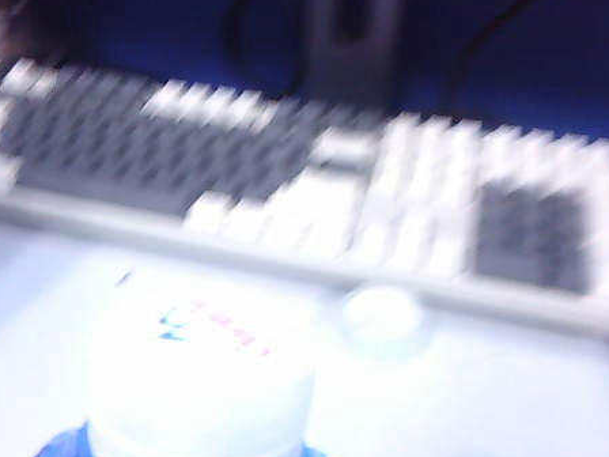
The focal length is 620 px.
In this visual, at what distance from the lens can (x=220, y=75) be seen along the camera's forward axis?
0.557 m

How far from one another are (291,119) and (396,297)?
15.1 cm

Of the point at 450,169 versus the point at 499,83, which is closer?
the point at 450,169

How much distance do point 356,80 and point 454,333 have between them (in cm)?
21.9

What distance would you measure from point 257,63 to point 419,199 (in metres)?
0.237

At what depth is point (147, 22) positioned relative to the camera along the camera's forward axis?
548 mm

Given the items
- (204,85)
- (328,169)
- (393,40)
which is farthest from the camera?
(204,85)

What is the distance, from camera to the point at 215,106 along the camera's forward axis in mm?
431

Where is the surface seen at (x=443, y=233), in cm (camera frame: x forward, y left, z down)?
(35.4, -7.8, 0.3)

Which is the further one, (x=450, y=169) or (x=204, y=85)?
(x=204, y=85)

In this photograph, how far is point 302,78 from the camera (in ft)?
1.628

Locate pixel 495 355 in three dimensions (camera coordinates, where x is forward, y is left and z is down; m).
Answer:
(0.329, -0.099, 0.067)

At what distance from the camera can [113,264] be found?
370 millimetres

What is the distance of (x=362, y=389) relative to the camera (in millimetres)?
305

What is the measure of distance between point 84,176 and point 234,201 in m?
0.098

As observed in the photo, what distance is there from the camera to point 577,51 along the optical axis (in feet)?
1.470

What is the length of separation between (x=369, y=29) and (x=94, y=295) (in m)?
0.266

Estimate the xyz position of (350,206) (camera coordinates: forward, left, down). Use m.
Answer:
(0.363, -0.026, -0.013)

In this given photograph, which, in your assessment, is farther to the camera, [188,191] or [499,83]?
[499,83]

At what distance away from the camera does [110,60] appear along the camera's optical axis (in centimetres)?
58.2

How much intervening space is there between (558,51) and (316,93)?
0.172m

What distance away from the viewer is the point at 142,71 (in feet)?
1.902

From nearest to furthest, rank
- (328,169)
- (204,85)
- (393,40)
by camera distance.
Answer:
1. (328,169)
2. (393,40)
3. (204,85)
